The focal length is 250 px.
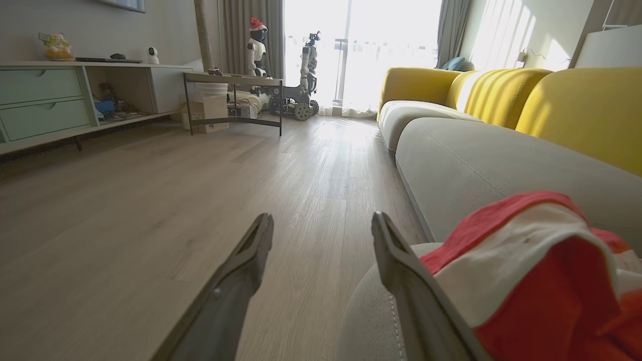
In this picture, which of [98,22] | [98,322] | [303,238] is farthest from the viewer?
[98,22]

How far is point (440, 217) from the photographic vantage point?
0.711m

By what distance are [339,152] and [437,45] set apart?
8.141 feet

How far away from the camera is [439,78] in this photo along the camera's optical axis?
241.0 cm

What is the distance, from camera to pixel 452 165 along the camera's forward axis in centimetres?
72.8

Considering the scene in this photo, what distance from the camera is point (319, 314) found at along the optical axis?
0.613 m

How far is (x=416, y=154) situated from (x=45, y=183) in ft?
5.601

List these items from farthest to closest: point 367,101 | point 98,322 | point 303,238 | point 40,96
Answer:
point 367,101 > point 40,96 > point 303,238 > point 98,322

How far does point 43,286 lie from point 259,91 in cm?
306.6

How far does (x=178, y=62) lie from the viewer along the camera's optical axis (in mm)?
2532

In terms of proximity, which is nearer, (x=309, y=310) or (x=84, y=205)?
(x=309, y=310)

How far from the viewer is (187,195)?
1127mm

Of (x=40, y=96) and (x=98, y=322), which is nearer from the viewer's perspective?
(x=98, y=322)

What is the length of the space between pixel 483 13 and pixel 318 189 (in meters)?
2.922

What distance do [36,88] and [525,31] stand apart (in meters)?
3.141

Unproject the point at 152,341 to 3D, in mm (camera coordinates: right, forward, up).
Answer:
(-353, 519, -341)

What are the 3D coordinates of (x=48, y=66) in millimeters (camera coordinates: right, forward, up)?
(-1319, 1158, 554)

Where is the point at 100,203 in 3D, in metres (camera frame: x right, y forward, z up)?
(-0.902, 1.011, -0.098)

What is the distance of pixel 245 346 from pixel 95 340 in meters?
0.321

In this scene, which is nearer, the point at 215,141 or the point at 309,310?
the point at 309,310

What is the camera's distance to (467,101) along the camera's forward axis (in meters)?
1.937

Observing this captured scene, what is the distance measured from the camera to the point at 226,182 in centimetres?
128.1

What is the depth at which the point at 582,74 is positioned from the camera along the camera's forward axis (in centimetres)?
100.7
